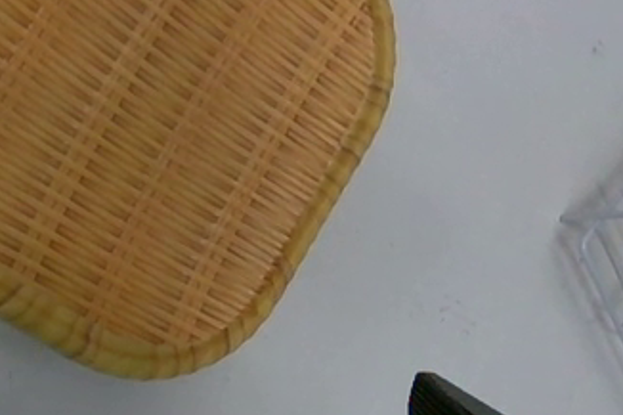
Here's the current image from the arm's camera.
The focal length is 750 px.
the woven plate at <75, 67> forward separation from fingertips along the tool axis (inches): 5.9
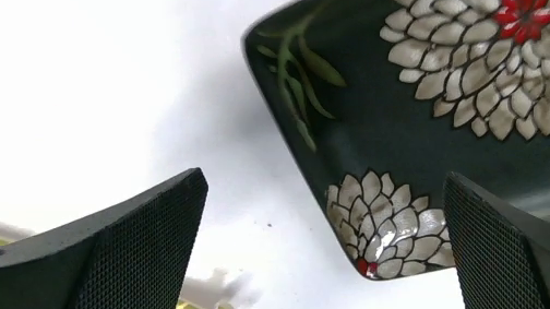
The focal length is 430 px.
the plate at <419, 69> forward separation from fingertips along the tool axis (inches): 3.2
